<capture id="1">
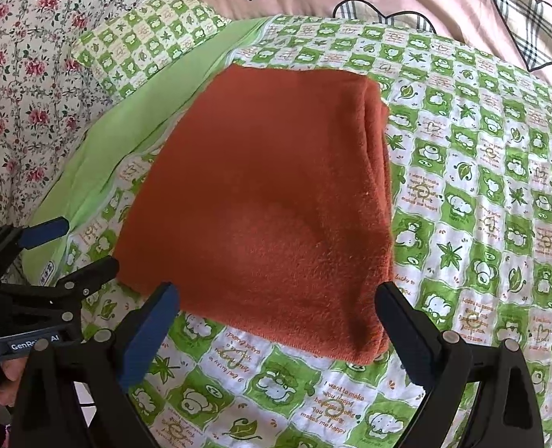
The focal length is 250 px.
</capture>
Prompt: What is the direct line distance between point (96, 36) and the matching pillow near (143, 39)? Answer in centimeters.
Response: 12.5 cm

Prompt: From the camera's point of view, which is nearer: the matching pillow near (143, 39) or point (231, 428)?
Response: point (231, 428)

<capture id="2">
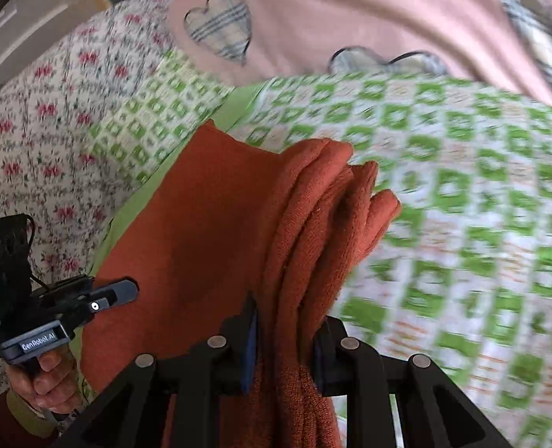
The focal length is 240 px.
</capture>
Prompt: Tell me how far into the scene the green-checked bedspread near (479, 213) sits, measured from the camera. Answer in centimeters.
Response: 15.7 cm

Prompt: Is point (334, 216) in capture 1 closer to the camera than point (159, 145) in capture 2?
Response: yes

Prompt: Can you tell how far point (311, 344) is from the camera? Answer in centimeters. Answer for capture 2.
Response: 8.7 cm

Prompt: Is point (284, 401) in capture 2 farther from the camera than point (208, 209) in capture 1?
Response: no

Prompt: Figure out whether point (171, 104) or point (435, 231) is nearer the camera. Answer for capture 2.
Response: point (435, 231)

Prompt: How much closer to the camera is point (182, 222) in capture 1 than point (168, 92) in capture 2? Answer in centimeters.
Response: 28.4 cm

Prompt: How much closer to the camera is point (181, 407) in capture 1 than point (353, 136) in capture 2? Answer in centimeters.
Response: 12.3 cm

